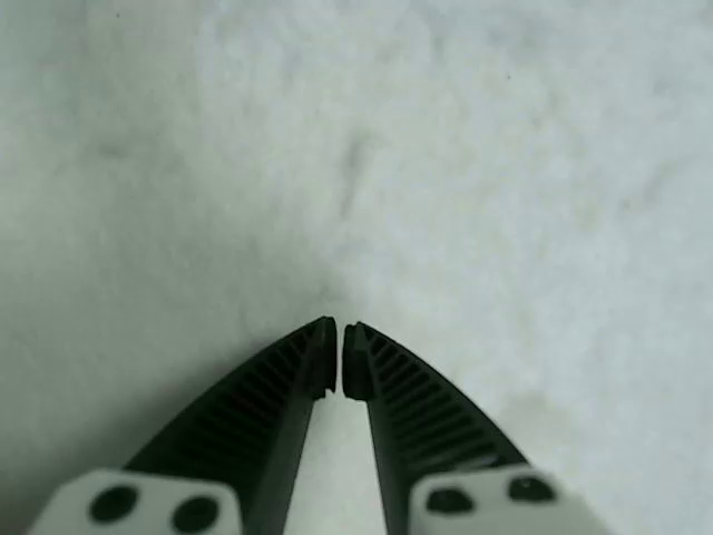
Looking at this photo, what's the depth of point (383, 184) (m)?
0.137 m.
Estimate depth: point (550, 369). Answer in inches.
It's 5.5 in away.
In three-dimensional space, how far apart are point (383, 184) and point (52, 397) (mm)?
Best guess: 101 mm.
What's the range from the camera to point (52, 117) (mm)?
131 mm from the camera.
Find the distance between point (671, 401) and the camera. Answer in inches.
5.6 in.
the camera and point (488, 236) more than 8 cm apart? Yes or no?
Yes.
